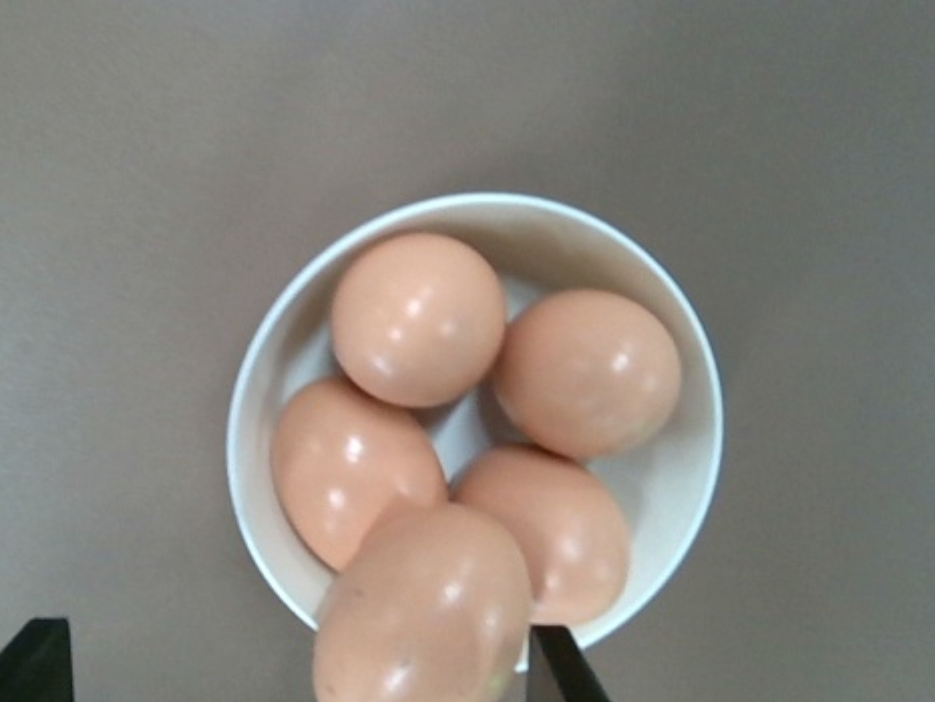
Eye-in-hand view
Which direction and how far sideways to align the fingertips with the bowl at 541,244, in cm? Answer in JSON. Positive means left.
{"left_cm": -5.7}
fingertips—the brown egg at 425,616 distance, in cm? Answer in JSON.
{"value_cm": 2.6}
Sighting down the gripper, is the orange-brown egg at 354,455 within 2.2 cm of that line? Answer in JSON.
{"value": false}
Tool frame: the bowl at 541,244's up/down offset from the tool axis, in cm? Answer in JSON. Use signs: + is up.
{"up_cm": 8.4}
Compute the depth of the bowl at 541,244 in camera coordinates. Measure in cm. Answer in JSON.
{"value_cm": 19.1}
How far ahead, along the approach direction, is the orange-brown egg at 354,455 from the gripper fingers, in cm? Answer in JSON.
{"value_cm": 2.7}
